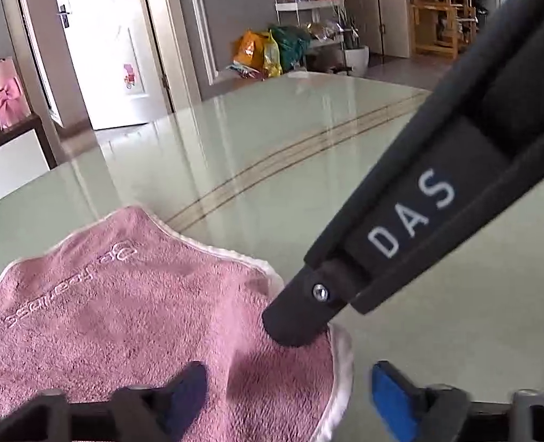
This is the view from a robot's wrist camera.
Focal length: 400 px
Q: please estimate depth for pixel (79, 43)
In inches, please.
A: 92.6
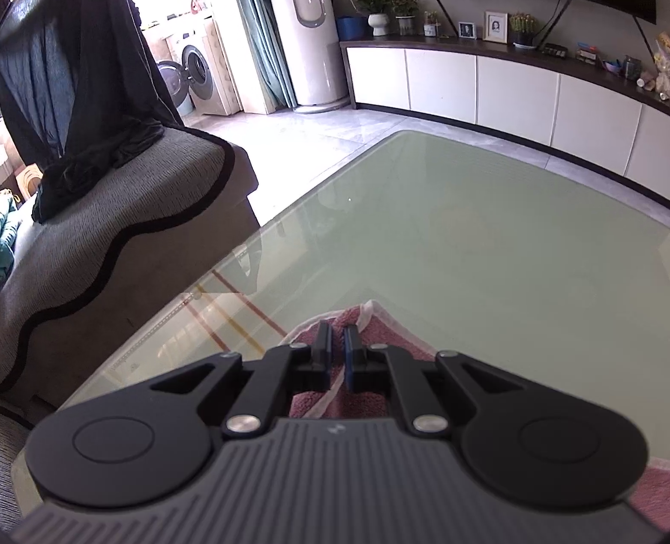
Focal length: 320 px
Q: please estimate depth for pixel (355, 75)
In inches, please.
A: 61.1
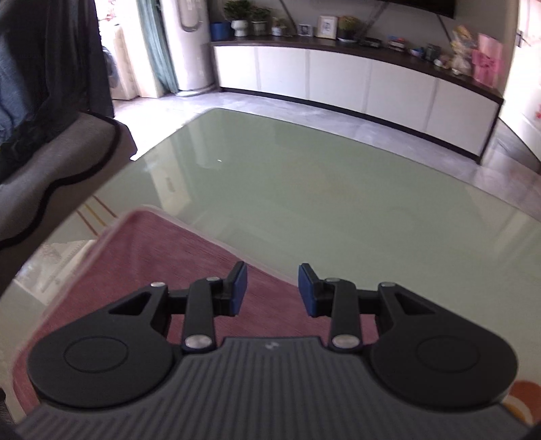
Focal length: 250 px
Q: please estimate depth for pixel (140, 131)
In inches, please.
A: 59.9
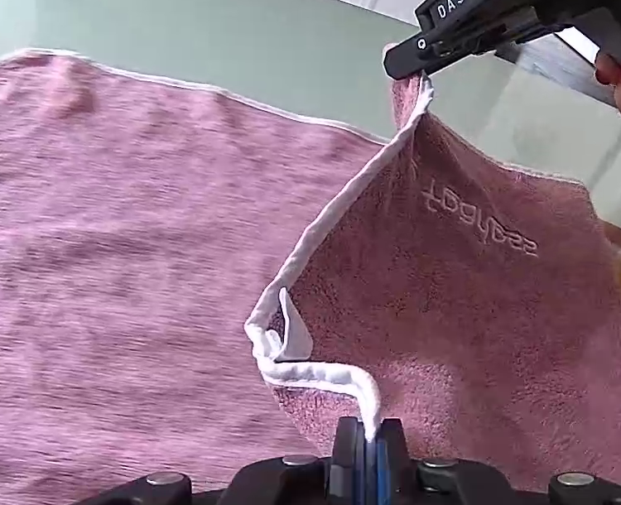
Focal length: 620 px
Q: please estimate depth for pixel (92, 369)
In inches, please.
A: 9.5
